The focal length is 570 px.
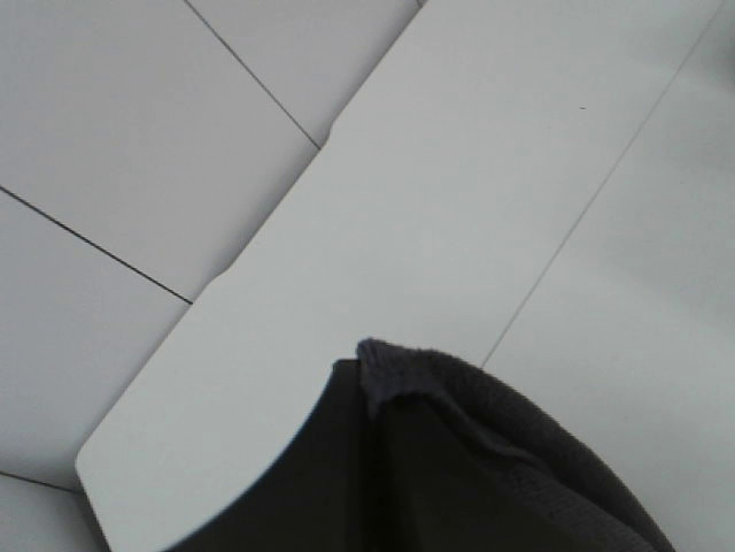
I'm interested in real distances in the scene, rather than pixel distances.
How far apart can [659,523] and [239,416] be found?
1.902 ft

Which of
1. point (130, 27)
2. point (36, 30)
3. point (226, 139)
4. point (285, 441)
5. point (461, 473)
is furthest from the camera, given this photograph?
point (226, 139)

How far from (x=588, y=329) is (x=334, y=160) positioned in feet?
1.96

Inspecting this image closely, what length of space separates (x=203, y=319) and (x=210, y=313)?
1.7cm

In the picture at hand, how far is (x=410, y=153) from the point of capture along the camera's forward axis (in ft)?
3.28

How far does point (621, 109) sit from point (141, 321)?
31.28 inches

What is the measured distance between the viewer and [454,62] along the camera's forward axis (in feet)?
3.36

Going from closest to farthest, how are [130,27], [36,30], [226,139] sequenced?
[36,30] → [130,27] → [226,139]

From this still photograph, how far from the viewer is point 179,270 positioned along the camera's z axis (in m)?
0.93

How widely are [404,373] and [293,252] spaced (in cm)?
91.2

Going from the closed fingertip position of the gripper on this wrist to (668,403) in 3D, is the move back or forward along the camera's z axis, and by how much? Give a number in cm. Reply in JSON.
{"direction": "forward", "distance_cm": 45.2}

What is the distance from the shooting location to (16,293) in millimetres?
787

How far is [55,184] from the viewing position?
2.473 feet

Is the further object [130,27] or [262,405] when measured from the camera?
[262,405]

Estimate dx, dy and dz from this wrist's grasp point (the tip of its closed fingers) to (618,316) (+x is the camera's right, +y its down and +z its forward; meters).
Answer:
(0.287, 0.043, 0.527)

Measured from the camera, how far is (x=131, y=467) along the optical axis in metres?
0.94

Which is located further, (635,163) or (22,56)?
(635,163)

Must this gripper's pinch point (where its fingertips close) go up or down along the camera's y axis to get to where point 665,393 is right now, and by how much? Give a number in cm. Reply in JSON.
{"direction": "down", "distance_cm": 11.3}

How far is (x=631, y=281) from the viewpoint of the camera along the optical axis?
2.167 feet

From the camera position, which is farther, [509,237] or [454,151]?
[454,151]

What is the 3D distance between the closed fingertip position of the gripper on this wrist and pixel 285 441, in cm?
73.0

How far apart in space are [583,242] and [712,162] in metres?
0.17

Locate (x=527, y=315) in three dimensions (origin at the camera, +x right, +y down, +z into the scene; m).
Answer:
(0.203, 0.081, 0.710)

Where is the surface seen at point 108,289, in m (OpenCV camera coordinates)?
(-0.391, 0.058, 0.869)

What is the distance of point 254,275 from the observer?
3.381 feet

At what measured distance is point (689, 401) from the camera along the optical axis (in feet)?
1.85

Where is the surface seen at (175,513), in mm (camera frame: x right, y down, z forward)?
(-279, 385, 840)
